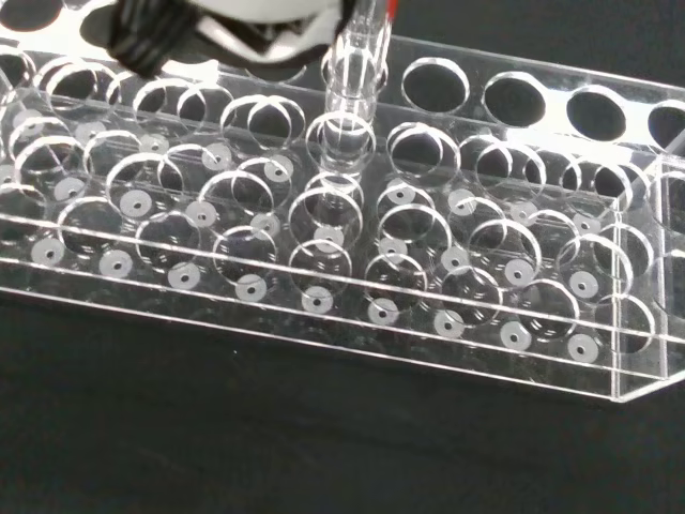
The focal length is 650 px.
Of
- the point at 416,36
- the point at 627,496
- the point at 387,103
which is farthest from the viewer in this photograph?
the point at 416,36

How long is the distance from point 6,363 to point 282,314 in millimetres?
92

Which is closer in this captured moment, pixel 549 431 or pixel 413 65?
pixel 413 65

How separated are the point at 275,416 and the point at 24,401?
3.21 inches

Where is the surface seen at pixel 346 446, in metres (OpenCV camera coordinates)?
(0.000, 0.063, 0.219)

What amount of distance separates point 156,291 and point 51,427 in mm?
54

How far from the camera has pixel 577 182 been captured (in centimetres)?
22.3

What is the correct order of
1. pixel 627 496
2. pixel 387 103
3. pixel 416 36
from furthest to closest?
1. pixel 416 36
2. pixel 627 496
3. pixel 387 103

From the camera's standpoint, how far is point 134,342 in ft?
0.740

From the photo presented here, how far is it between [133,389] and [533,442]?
0.136m

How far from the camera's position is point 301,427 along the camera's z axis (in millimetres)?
219

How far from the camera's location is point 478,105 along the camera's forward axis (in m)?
0.191

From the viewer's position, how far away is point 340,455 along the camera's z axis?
21.7cm

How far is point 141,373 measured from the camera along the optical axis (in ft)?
0.728

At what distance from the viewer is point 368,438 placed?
0.722 ft

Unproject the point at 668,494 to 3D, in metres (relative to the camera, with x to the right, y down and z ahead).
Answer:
(0.109, 0.080, 0.222)

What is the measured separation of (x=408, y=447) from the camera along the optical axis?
0.220 m

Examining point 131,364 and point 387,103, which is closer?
point 387,103

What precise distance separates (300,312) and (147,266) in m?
0.056

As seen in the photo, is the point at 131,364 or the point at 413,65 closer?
the point at 413,65

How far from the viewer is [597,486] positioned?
0.221 m

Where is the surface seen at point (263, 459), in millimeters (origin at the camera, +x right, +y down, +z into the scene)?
(-27, 66, 215)
